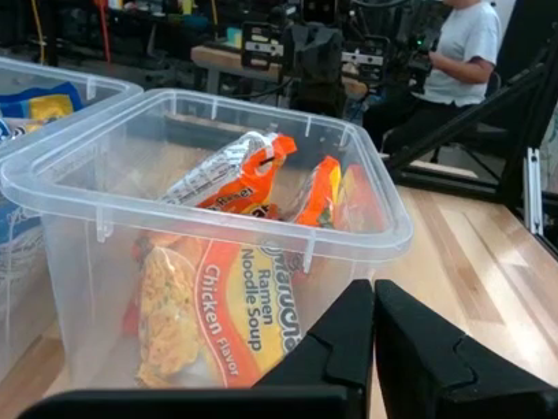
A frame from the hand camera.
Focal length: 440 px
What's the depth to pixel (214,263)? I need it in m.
0.229
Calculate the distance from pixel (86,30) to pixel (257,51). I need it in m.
4.597
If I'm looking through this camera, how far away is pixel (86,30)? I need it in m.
4.505
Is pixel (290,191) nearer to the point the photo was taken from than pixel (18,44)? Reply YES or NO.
YES
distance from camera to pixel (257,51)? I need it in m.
0.555
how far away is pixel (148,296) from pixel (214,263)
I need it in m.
0.048
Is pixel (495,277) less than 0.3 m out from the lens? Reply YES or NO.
NO
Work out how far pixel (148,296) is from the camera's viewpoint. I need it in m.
0.249
